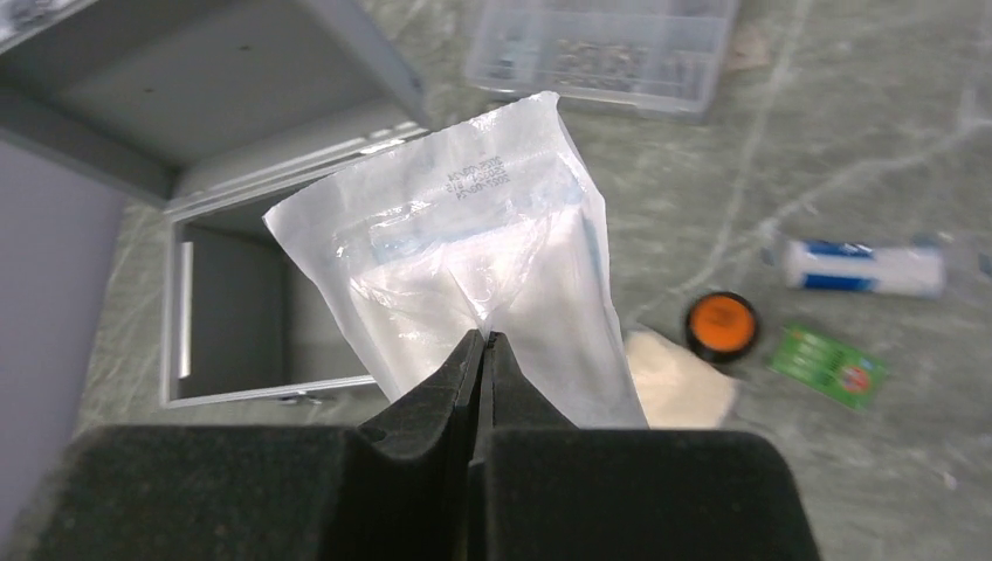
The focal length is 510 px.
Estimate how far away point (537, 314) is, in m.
0.158
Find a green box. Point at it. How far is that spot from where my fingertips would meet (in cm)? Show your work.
Where the fingertips would meet: at (485, 342), depth: about 14.9 cm
Green box: at (825, 362), depth: about 32.0 cm
Forward = object depth - fingertip depth = 32.0 - 14.9 = 17.1 cm
Right of the fingertips: about 20.9 cm
Down from the fingertips: about 3.5 cm
Straight-line distance = sqrt(forward^2 + right^2 + down^2) = sqrt(17.1^2 + 20.9^2 + 3.5^2) = 27.2 cm
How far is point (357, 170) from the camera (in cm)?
15.5
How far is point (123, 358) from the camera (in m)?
0.599
